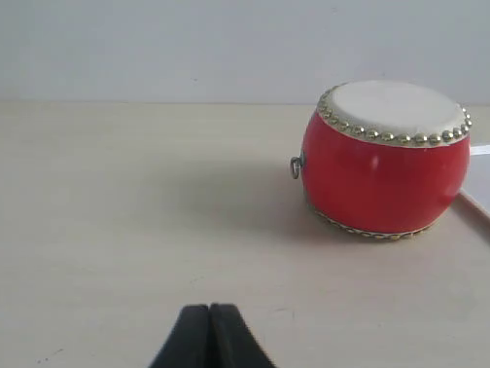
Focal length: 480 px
To bring the tool in line with the drum at 383,160, nudge it right.
The forward distance from the fingertips along the gripper's axis to the drum at 383,160 is 259 mm.
